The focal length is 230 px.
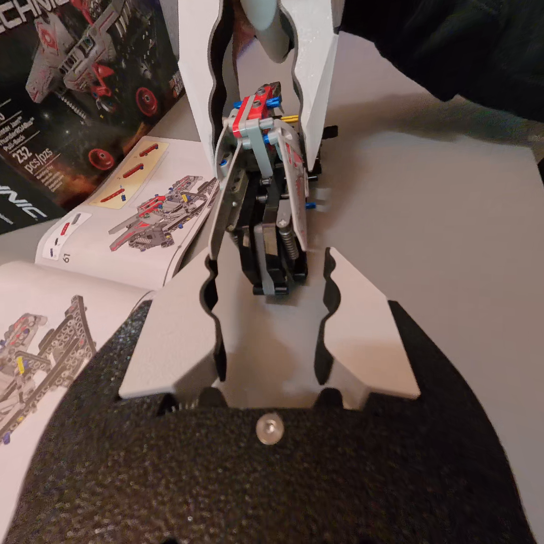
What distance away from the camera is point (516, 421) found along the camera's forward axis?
13.4 cm

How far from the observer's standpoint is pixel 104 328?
148 millimetres

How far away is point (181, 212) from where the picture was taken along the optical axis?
8.67 inches

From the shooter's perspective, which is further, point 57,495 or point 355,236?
point 355,236

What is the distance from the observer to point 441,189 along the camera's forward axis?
0.734 ft

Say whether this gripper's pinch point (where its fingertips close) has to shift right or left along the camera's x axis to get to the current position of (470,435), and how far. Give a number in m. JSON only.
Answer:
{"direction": "right", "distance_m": 0.046}

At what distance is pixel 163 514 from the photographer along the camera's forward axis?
0.128 feet

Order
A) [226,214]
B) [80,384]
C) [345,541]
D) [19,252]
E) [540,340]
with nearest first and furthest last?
[345,541] < [80,384] < [226,214] < [540,340] < [19,252]

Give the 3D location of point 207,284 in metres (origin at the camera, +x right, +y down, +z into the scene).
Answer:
(-0.028, 0.005, 0.100)

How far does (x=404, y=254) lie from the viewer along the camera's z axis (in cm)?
19.1

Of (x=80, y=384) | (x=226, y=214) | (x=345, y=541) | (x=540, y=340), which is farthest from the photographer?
(x=540, y=340)

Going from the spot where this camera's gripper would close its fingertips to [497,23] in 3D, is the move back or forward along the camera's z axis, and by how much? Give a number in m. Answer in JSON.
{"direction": "forward", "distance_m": 0.019}

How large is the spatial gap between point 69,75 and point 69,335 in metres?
0.220

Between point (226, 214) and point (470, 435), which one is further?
point (226, 214)

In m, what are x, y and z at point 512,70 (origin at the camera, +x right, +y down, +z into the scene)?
(0.199, -0.167, 0.188)

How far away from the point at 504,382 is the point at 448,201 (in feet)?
0.510

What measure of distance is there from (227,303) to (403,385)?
5.27 inches

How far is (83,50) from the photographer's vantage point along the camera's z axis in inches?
7.93

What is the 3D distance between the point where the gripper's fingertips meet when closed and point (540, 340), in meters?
0.191

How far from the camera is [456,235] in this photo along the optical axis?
0.197 metres

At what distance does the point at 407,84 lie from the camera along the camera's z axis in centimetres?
31.8

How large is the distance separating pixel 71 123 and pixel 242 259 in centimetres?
21.8

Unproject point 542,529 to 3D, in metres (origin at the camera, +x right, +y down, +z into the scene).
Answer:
(0.134, 0.127, 0.113)

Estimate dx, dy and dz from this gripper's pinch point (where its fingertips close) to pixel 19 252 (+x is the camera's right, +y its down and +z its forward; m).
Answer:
(-0.228, -0.003, 0.054)

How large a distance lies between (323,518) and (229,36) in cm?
20.9

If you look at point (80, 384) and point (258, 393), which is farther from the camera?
point (258, 393)

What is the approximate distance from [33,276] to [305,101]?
226mm
